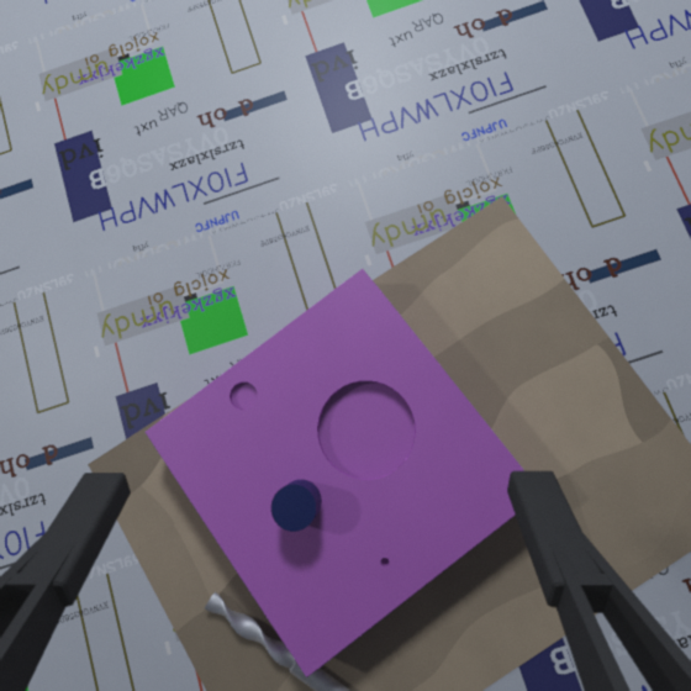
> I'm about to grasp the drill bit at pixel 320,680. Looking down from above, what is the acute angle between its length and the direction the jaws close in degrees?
33 degrees
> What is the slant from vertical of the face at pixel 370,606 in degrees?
90 degrees
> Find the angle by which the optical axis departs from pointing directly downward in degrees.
10 degrees
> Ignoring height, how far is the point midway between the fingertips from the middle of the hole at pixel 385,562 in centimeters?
6.1 centimetres
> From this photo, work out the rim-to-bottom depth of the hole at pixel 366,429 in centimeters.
0.7 centimetres
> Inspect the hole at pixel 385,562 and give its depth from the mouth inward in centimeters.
0.5 centimetres
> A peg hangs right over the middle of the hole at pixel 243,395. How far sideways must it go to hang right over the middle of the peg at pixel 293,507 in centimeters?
6.7 centimetres
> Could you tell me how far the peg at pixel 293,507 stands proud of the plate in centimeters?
2.3 centimetres
